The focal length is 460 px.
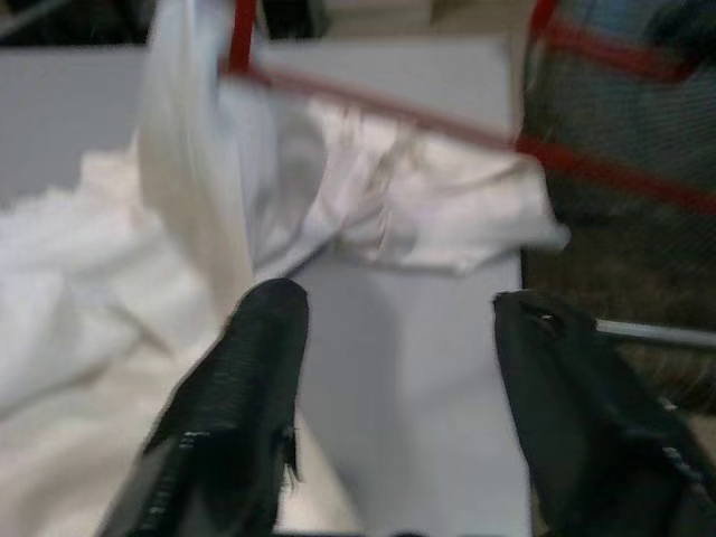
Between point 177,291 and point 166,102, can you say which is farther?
point 177,291

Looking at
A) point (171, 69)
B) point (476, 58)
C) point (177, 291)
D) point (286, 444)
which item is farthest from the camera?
point (476, 58)

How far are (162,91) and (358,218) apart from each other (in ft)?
0.407

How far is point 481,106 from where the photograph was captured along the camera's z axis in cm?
41.7

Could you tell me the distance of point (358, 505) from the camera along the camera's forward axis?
19.4 cm

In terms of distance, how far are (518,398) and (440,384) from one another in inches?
5.87

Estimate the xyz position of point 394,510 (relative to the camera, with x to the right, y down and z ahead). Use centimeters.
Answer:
(1.7, 10.4, 19.1)

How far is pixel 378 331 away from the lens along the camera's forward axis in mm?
251

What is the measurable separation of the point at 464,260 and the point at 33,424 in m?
0.228

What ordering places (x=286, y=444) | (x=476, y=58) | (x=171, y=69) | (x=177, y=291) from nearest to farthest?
(x=286, y=444), (x=171, y=69), (x=177, y=291), (x=476, y=58)

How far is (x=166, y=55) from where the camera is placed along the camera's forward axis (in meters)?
0.169

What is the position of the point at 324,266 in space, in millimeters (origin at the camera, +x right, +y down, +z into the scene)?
(-20, -3, 284)

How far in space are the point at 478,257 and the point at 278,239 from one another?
0.120 meters

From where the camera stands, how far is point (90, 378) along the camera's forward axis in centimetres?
20.7

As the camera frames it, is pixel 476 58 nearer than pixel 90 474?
No

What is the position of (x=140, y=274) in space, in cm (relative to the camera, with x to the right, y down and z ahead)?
(-11.4, 0.2, 23.5)

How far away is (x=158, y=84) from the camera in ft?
0.576

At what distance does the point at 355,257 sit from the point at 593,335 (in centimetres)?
21.3

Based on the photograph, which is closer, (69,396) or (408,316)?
(69,396)

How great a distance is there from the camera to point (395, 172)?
0.318 meters

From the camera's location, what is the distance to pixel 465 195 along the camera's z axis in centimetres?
30.0

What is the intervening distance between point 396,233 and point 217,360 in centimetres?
21.5

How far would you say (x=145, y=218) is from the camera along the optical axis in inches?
9.46
